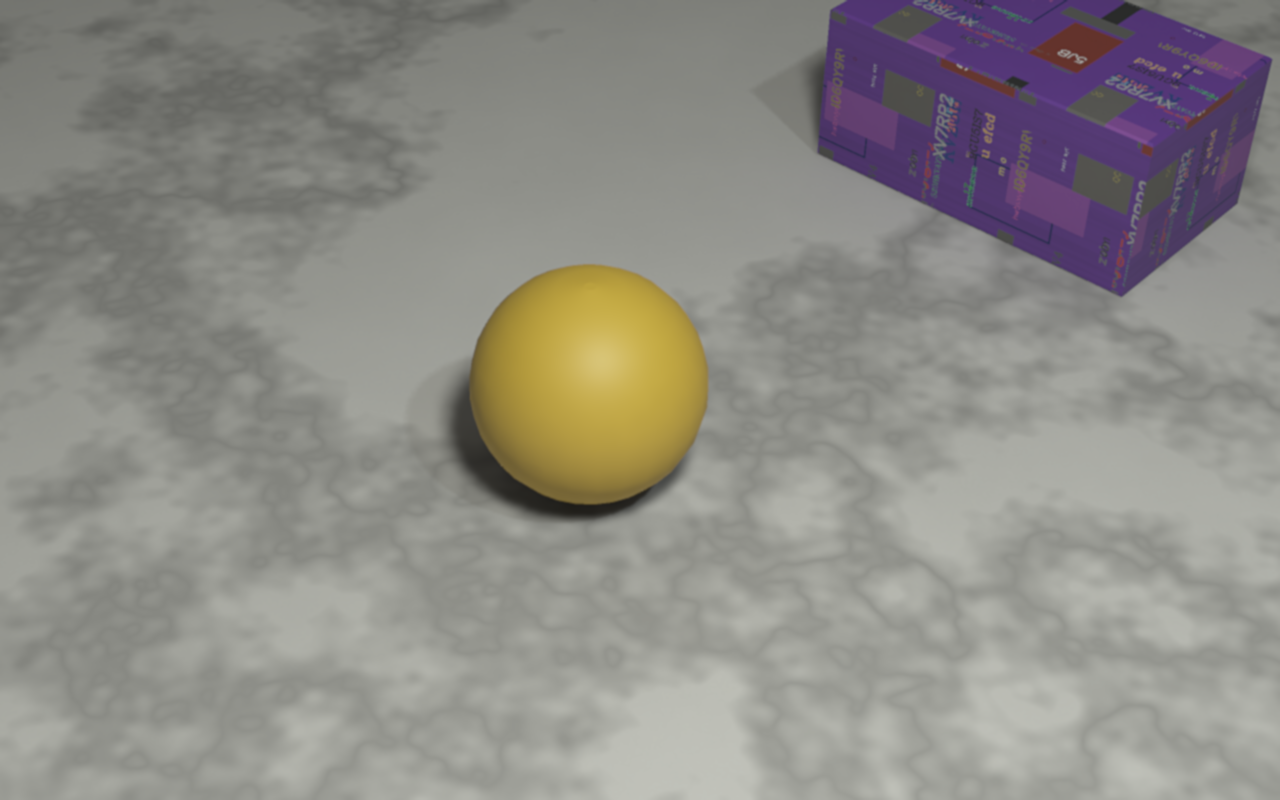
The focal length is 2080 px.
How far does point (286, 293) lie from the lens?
0.666 meters

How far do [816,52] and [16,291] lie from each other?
0.312 metres

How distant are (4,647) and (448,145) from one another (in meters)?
0.267

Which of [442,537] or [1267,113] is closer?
[442,537]

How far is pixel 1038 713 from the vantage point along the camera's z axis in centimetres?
53.2

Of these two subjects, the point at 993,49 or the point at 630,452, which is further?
the point at 993,49

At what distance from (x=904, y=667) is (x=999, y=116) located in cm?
21.2

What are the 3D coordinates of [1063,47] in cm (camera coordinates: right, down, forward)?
(13.9, -11.6, 68.3)

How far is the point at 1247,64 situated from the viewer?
2.220ft

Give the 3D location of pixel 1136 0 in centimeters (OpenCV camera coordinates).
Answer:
(19.9, -16.0, 83.2)

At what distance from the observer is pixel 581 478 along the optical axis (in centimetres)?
55.9

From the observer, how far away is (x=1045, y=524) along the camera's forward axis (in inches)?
23.16

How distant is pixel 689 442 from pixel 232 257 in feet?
0.631

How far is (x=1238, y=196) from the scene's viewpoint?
2.345 feet

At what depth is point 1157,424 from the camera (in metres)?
0.624

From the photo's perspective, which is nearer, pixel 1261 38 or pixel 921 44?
pixel 921 44

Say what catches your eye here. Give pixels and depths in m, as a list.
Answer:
- ball (589,383): 0.546 m

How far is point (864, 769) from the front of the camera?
516 millimetres
